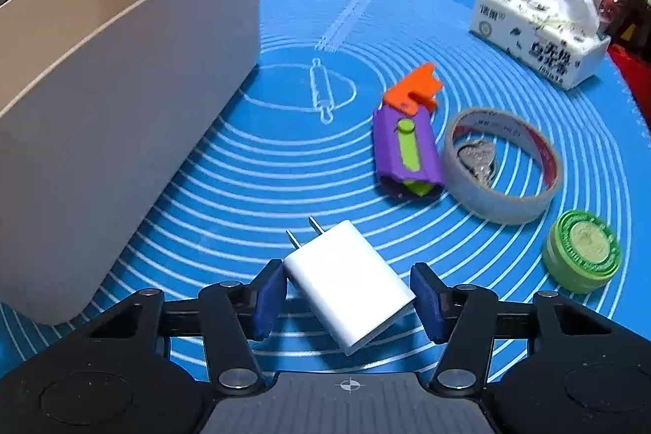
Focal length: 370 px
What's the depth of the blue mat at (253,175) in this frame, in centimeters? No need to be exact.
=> Around 22 cm.
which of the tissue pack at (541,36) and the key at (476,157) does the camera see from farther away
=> The tissue pack.
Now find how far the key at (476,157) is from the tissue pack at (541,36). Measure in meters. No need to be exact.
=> Around 0.17 m.
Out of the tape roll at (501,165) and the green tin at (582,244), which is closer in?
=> The green tin.
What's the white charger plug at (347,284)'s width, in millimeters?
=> Around 32 mm.
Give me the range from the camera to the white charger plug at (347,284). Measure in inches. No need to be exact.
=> Around 5 in.
